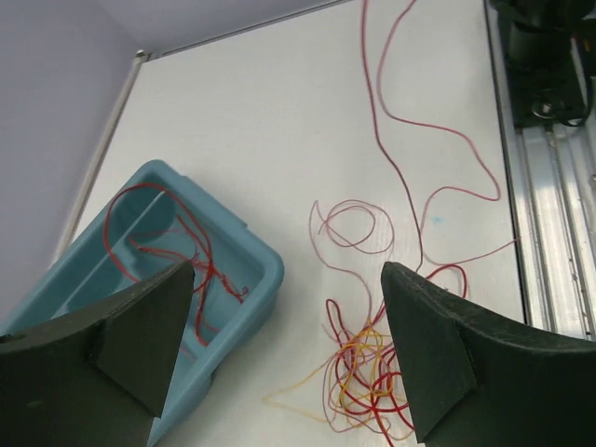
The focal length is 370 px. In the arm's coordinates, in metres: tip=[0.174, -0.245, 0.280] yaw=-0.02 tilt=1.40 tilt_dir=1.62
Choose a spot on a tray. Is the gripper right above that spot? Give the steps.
Tray: at (266, 270)
Going straight down, the gripper lands at: (397, 360)
Gap right in the image ~ -0.105 m
Gap up in the image ~ 0.082 m
Image right, in the arm's axes = (cos(yaw), sin(yaw)) = (cos(-0.02), sin(-0.02)) = (1.000, -0.020)
Image up, in the arm's axes = (-sin(yaw), cos(yaw)) = (0.020, 1.000)
Move = gap right * image right + gap up * image up = -0.105 * (1.000, -0.020) + 0.082 * (0.020, 1.000) = (-0.103, 0.084) m
New position = tip + move = (0.174, -0.245) + (-0.103, 0.084) = (0.071, -0.161) m
Distance to move = sqrt((-0.103)**2 + 0.084**2) = 0.133 m
Lined up (within 0.02 m)? 0.133 >= 0.02, so no
